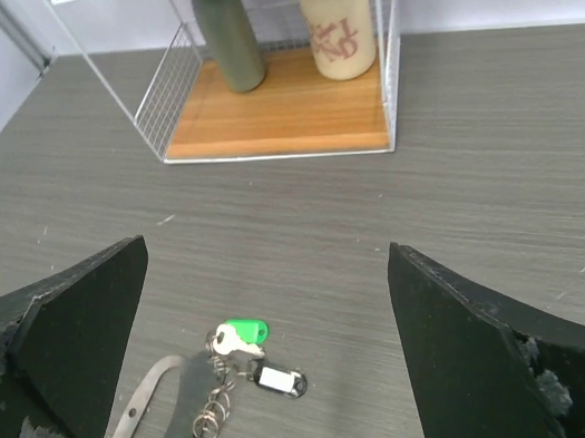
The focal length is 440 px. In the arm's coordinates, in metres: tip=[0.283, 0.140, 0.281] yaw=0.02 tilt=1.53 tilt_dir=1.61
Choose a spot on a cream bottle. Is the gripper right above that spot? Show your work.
Cream bottle: at (338, 29)
Spot straight below the gripper: (372, 412)
Gap right in the image ~ 0.025 m (as if seen from straight overhead; perspective puts the point's pixel left of the landing spot)
Gap up in the image ~ 0.374 m
Image right, in the arm's axes = (cos(yaw), sin(yaw)) = (cos(0.02), sin(0.02)) = (1.000, 0.020)
Image up, in the arm's axes = (-sin(yaw), cos(yaw)) = (-0.020, 1.000)
Move = gap right * image right + gap up * image up = 0.025 * (1.000, 0.020) + 0.374 * (-0.020, 1.000) = (0.018, 0.374) m
Goal = tip + move = (0.283, 0.140) + (0.018, 0.374) = (0.301, 0.514) m
Length of the move = sqrt(0.018**2 + 0.374**2) = 0.374 m
Lined up (within 0.02 m)? 0.374 >= 0.02, so no
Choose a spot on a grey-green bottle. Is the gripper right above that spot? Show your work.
Grey-green bottle: at (228, 47)
Spot straight below the gripper: (372, 412)
Gap right in the image ~ -0.109 m
Gap up in the image ~ 0.401 m
Image right, in the arm's axes = (cos(yaw), sin(yaw)) = (cos(0.02), sin(0.02)) = (1.000, 0.020)
Image up, in the arm's axes = (-sin(yaw), cos(yaw)) = (-0.020, 1.000)
Move = gap right * image right + gap up * image up = -0.109 * (1.000, 0.020) + 0.401 * (-0.020, 1.000) = (-0.117, 0.399) m
Goal = tip + move = (0.283, 0.140) + (-0.117, 0.399) = (0.166, 0.539) m
Length of the move = sqrt((-0.117)**2 + 0.399**2) = 0.416 m
Lined up (within 0.02 m)? 0.416 >= 0.02, so no
